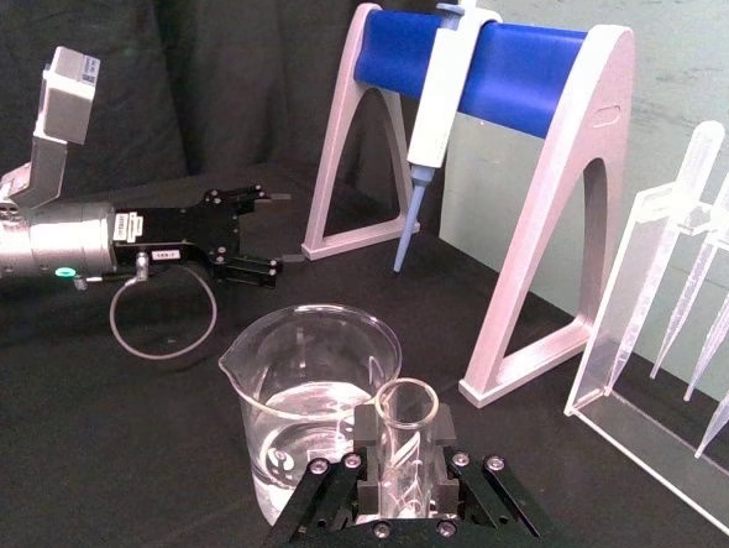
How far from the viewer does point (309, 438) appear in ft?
0.780

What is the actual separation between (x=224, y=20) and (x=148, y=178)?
0.270 m

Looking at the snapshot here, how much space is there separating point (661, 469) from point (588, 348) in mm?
99

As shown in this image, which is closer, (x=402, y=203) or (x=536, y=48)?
(x=536, y=48)

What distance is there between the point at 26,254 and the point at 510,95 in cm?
37.1

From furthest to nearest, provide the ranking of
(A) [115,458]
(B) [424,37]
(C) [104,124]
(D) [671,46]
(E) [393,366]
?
(C) [104,124]
(D) [671,46]
(B) [424,37]
(A) [115,458]
(E) [393,366]

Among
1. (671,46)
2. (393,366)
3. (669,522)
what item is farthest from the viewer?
(671,46)

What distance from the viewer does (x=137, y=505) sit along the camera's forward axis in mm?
317

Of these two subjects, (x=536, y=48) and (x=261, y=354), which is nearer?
(x=261, y=354)

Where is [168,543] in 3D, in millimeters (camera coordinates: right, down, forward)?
(-119, 164, 296)

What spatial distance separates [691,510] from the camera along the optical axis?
325 mm

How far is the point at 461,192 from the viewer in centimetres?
99.3

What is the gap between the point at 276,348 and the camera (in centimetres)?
30.0

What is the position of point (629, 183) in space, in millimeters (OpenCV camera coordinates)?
(383, -131, 698)

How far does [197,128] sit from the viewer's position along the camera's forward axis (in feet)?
2.585

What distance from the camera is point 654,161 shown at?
661 millimetres

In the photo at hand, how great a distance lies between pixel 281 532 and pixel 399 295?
43.1 cm

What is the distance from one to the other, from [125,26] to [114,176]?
21.6 cm

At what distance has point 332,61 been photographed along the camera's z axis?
2.714 feet

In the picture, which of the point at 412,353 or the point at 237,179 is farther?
the point at 237,179

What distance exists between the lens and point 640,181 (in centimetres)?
68.3

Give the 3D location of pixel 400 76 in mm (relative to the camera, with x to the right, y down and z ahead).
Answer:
(34, -184, 450)

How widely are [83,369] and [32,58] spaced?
1.506ft
